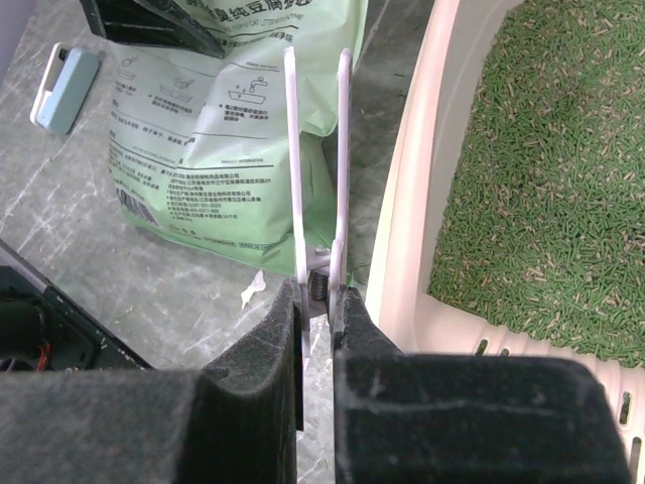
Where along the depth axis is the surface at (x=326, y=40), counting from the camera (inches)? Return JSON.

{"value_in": 10.5}

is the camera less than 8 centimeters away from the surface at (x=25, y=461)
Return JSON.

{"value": true}

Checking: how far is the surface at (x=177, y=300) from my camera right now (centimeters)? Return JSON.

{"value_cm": 44.1}

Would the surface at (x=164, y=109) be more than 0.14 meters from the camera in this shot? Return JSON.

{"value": true}

